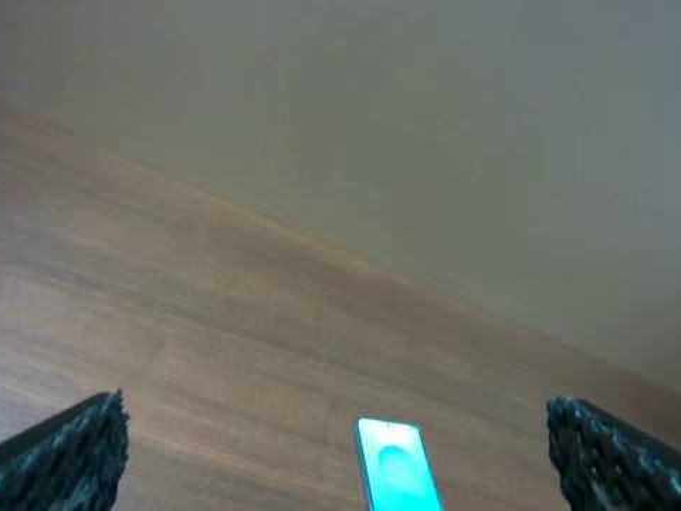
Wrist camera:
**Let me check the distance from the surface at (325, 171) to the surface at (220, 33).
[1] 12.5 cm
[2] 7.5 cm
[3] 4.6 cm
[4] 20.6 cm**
[4]

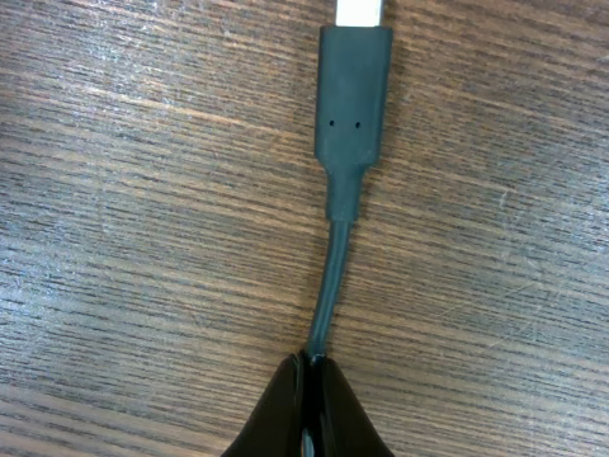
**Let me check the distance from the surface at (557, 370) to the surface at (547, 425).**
1.6 cm

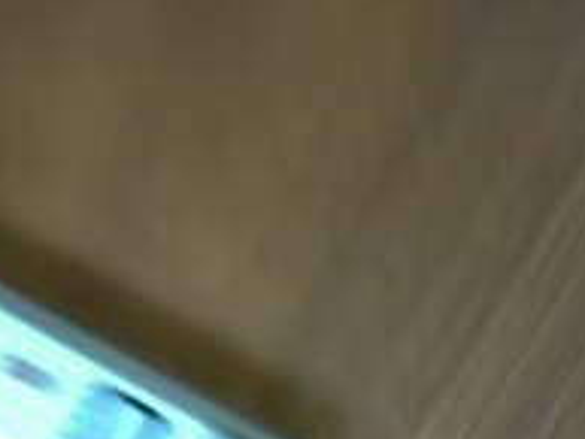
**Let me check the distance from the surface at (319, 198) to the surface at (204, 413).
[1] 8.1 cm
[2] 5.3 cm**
[2]

